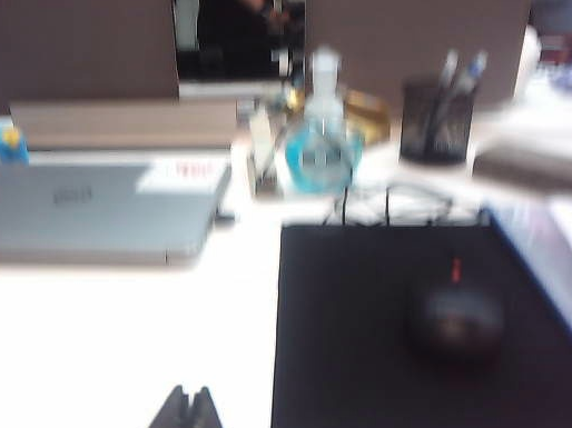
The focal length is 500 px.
Question: I'd like to know which is nearer the camera: the silver laptop or the mouse. Format: JSON
Answer: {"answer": "mouse"}

Question: How wide is the mouse where the fingers would close on it in cm? Format: JSON
Answer: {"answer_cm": 5.9}

